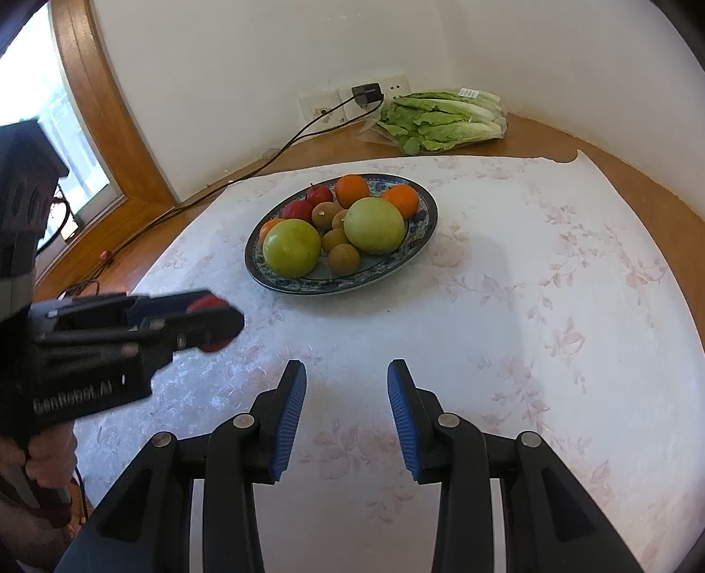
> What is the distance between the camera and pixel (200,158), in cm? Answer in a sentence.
The camera is separated from pixel (200,158) by 49.0 cm.
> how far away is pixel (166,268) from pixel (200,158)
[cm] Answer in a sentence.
A straight line from pixel (200,158) to pixel (166,268) would be 31.7 cm long.
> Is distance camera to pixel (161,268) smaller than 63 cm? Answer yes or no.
Yes
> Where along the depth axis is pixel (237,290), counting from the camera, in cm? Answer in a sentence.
The camera is separated from pixel (237,290) by 24.1 cm.
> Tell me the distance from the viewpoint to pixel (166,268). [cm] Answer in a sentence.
Relative to the camera, pixel (166,268) sits at a depth of 31.1 cm.
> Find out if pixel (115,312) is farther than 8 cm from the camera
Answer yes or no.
Yes
